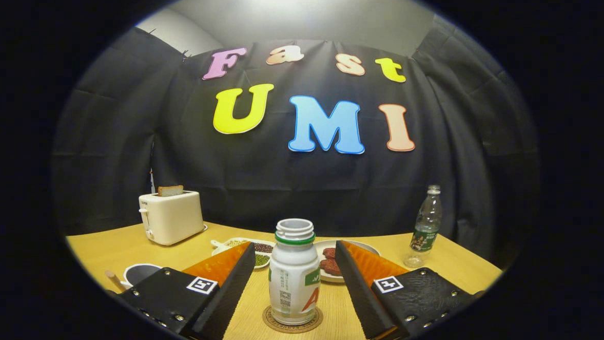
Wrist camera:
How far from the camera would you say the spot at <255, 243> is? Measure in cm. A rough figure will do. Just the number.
37
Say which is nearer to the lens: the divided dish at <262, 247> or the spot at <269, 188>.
divided dish at <262, 247>
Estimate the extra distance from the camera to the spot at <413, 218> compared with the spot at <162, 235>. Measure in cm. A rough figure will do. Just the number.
35
